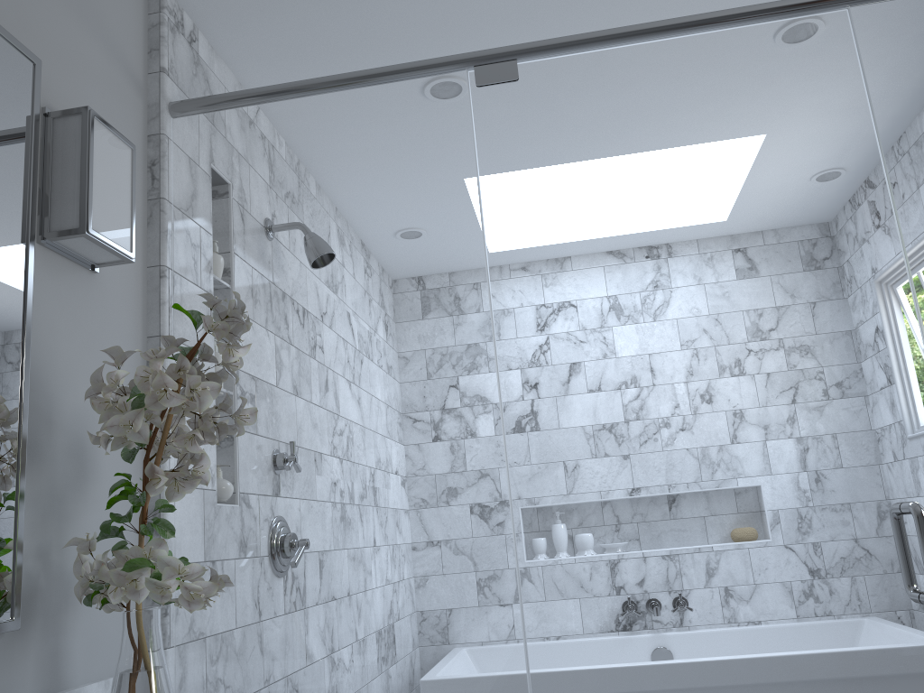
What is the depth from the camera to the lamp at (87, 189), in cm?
152.1
